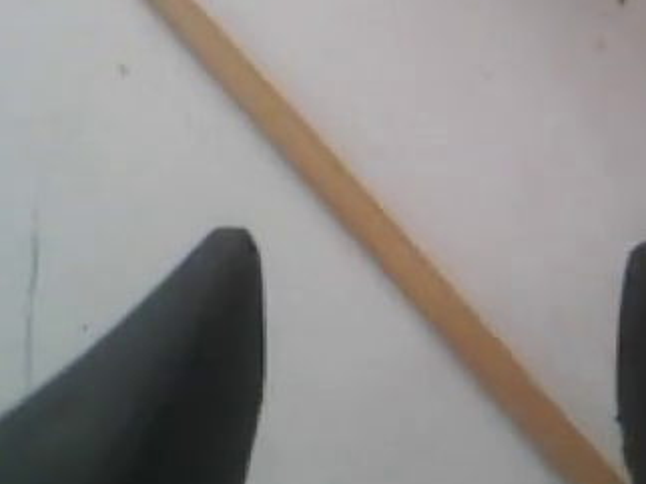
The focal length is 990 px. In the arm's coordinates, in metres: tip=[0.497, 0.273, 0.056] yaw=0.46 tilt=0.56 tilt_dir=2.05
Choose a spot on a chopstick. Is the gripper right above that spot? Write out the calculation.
Chopstick: pixel (207, 49)
Where the gripper would land: (450, 355)
Offset right in the picture ≈ -0.049 m
Offset up in the picture ≈ 0.058 m
Picture right, in the arm's axes = (cos(yaw), sin(yaw)) = (cos(0.46), sin(0.46)) = (0.896, 0.444)
Picture up, in the arm's axes = (-sin(yaw), cos(yaw)) = (-0.444, 0.896)
Move = offset right · picture right + offset up · picture up = -0.049 · (0.896, 0.444) + 0.058 · (-0.444, 0.896) = (-0.070, 0.030) m
New position = tip + move = (0.497, 0.273) + (-0.070, 0.030) = (0.427, 0.303) m
Distance to move = √((-0.070)² + 0.030²) = 0.076 m
Lined up (within 0.02 m)? 0.076 ≥ 0.02, so no
